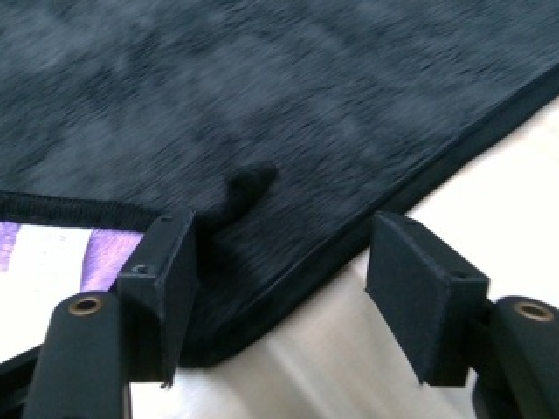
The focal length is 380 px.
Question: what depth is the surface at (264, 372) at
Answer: 11 centimetres

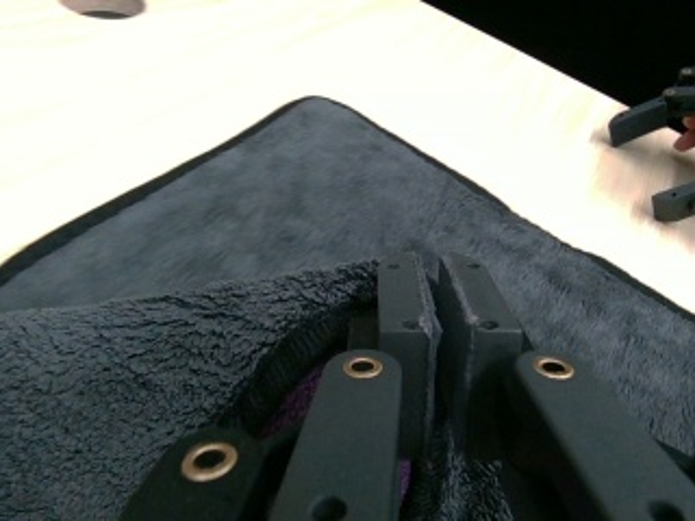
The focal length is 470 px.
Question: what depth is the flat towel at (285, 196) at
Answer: 23 centimetres

